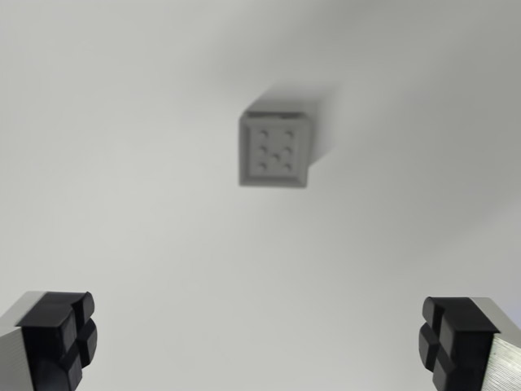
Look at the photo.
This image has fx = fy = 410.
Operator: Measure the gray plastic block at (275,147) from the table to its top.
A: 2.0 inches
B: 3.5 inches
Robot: A
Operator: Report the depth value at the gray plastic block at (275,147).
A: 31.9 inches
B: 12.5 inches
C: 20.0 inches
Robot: B
